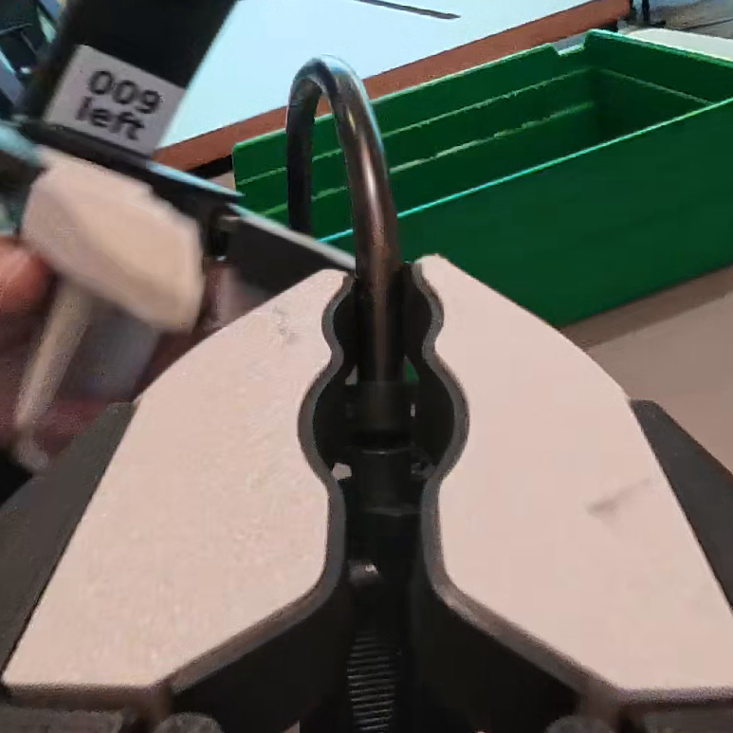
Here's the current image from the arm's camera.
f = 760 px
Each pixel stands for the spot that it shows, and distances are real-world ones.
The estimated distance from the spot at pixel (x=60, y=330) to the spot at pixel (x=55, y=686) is 10.7 cm.
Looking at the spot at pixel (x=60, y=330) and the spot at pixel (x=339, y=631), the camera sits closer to the spot at pixel (x=339, y=631).
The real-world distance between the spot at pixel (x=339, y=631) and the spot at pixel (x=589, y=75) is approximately 56.2 cm.
